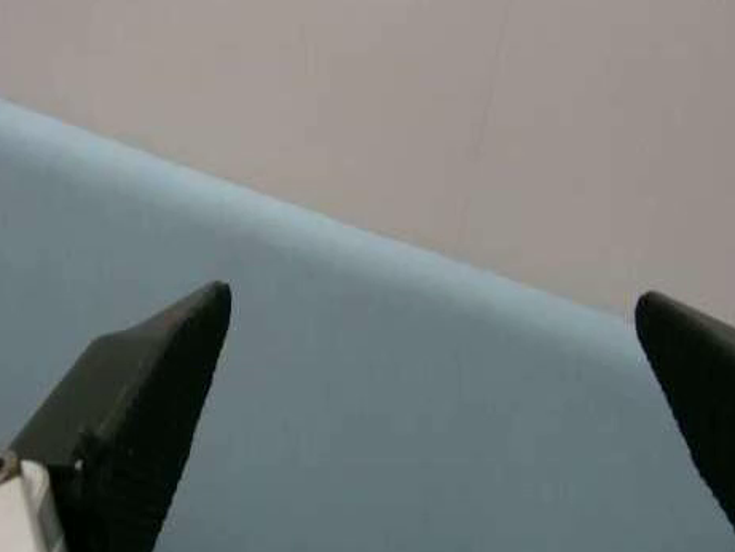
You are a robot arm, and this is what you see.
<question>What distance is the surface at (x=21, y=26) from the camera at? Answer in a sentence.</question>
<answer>The camera is separated from the surface at (x=21, y=26) by 67.1 centimeters.</answer>
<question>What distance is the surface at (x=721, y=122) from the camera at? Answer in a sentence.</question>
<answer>The camera is separated from the surface at (x=721, y=122) by 67.3 centimeters.</answer>
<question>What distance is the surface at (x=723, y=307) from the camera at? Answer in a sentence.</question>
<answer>The camera is separated from the surface at (x=723, y=307) by 69.5 centimeters.</answer>
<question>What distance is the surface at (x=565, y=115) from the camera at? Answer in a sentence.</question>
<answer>The camera is separated from the surface at (x=565, y=115) by 69.0 centimeters.</answer>
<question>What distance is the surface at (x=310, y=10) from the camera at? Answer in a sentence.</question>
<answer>The camera is separated from the surface at (x=310, y=10) by 67.2 centimeters.</answer>
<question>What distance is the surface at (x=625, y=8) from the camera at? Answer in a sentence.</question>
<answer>The camera is separated from the surface at (x=625, y=8) by 66.7 centimeters.</answer>
